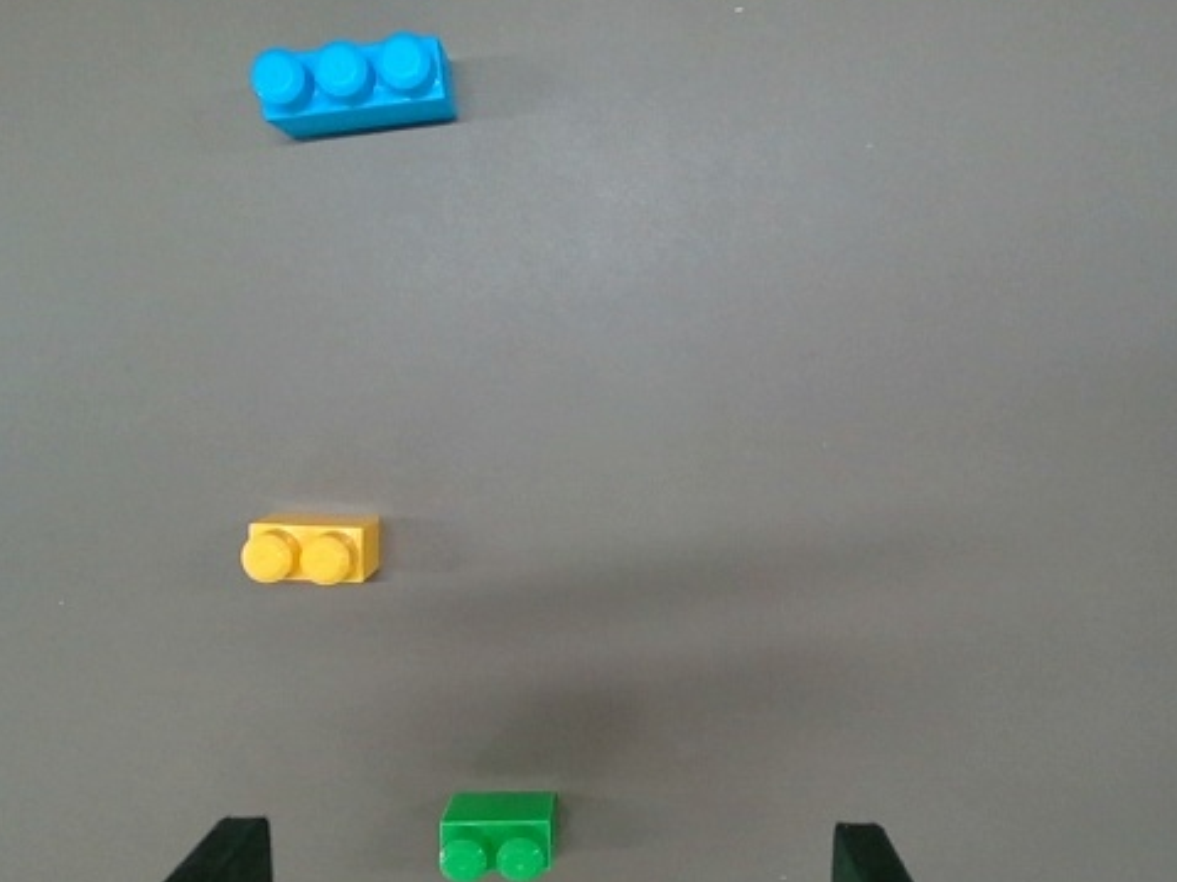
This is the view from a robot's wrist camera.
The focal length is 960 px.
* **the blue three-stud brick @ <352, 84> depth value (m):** 0.48
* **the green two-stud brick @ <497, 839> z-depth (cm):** 53
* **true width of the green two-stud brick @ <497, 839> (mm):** 66
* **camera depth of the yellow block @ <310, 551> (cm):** 51
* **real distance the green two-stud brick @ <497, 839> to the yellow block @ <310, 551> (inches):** 8
